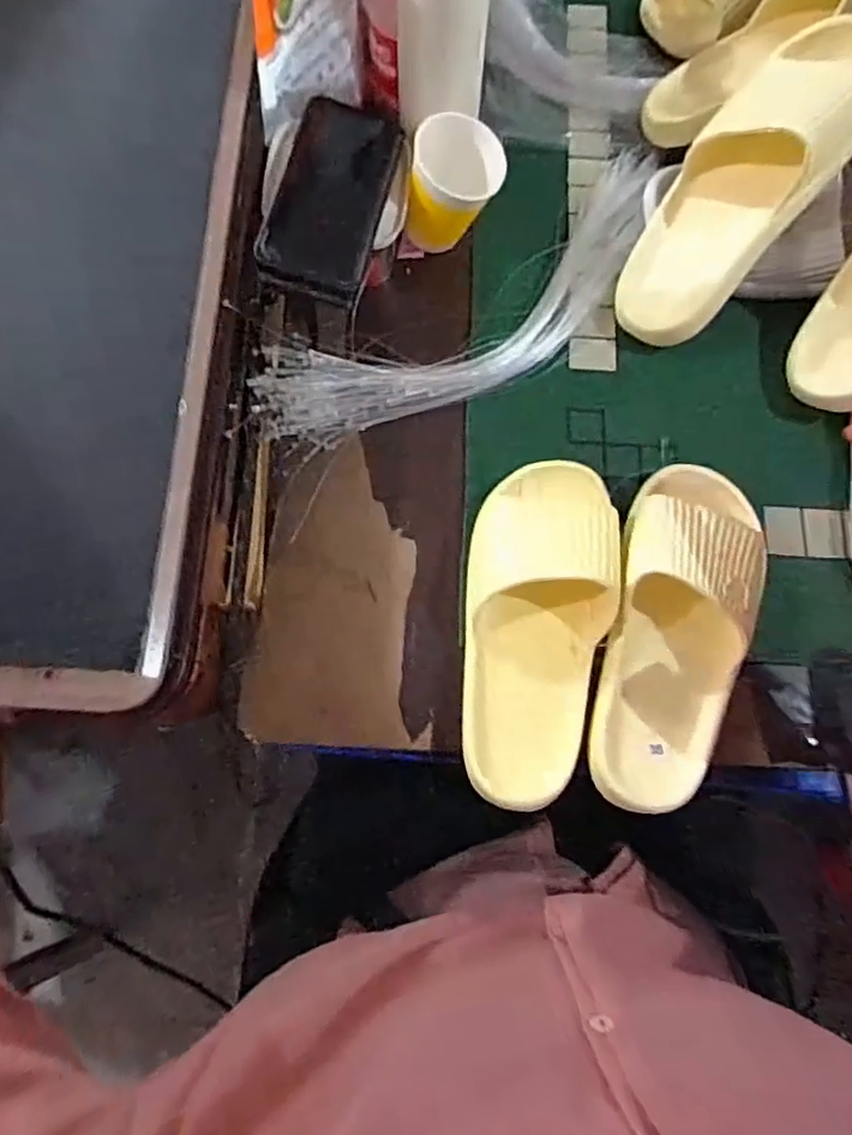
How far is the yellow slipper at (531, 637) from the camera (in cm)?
47.9
